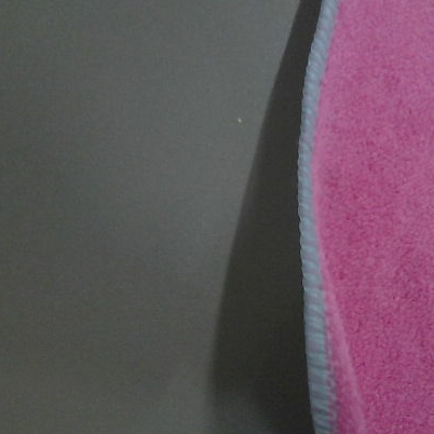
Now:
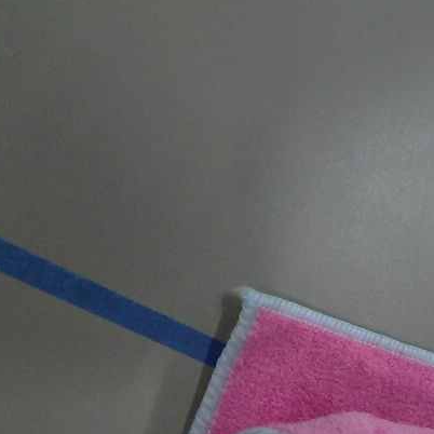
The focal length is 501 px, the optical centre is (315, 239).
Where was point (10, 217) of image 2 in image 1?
out of view
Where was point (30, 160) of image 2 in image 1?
out of view
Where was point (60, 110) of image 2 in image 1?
out of view
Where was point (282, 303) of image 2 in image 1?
out of view
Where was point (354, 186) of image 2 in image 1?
out of view
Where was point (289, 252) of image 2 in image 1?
out of view
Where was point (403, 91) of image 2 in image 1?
out of view
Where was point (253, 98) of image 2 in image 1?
out of view
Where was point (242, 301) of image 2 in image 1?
out of view
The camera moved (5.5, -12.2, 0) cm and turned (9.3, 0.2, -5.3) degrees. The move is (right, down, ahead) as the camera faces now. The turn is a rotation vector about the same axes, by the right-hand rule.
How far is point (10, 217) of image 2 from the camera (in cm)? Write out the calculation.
Same point in image 1: out of view, so can't triangulate
Depth by eye: about 17.6 cm
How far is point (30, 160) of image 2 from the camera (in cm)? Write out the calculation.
Same point in image 1: out of view, so can't triangulate
Depth by eye: about 18.1 cm
